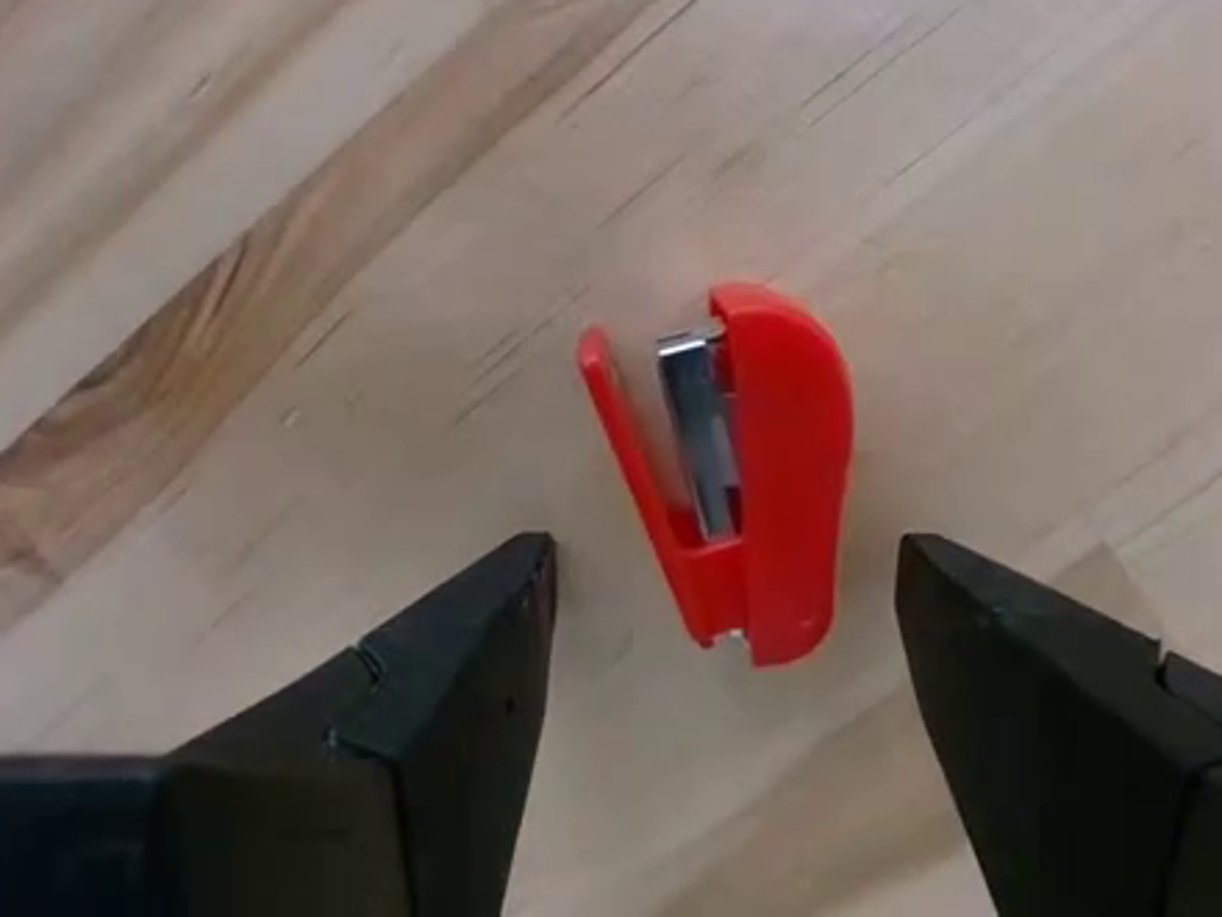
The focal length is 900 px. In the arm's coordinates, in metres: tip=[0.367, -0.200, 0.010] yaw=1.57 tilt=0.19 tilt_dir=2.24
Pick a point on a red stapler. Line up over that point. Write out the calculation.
Red stapler: at (737, 471)
Where the gripper would land: (722, 581)
Error right in the picture ≈ -0.002 m
Error up in the picture ≈ 0.018 m
Picture right, in the arm's axes = (cos(yaw), sin(yaw)) = (cos(1.57), sin(1.57)) = (0.001, 1.000)
Picture up, in the arm's axes = (-sin(yaw), cos(yaw)) = (-1.000, 0.001)
Move = error right × picture right + error up × picture up = -0.002 × (0.001, 1.000) + 0.018 × (-1.000, 0.001) = (-0.018, -0.002) m
Target = tip + move = (0.367, -0.200) + (-0.018, -0.002) = (0.349, -0.202) m
Length of the move = √((-0.018)² + (-0.002)²) = 0.018 m
Lined up before moving (within 0.02 m)? 0.018 < 0.02, so yes
